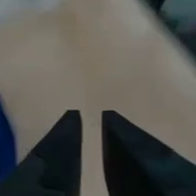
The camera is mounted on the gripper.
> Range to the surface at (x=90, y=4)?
Approximately 361 mm
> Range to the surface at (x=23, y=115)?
Approximately 232 mm
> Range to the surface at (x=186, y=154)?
Approximately 245 mm
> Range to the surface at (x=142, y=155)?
Approximately 76 mm
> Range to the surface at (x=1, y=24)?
Approximately 299 mm
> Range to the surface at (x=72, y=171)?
Approximately 67 mm
